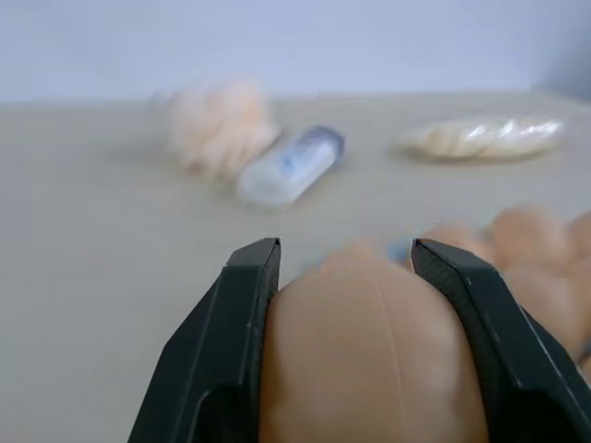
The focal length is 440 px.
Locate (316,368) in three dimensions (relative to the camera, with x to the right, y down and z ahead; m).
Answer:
(0.003, 0.022, 0.064)

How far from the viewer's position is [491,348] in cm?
6.1

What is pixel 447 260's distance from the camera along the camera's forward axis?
0.078 meters

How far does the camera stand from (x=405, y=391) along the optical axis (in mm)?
59

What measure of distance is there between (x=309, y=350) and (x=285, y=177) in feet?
0.866

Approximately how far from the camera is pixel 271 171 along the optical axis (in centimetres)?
32.8

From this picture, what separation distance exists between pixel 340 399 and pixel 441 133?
0.397m

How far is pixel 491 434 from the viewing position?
59mm

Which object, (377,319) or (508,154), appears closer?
(377,319)

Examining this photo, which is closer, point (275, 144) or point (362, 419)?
point (362, 419)

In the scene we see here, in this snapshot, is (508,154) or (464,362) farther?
(508,154)

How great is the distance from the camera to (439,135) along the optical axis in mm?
417

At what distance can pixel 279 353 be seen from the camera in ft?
0.220

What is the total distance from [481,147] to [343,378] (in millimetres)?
404

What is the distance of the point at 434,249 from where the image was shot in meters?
0.085

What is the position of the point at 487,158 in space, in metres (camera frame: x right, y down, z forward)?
(0.191, -0.062, 0.425)

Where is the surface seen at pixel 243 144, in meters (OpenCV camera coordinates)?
(-0.044, -0.067, 0.381)

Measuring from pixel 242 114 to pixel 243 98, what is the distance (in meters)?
0.019

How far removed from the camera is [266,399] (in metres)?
0.064
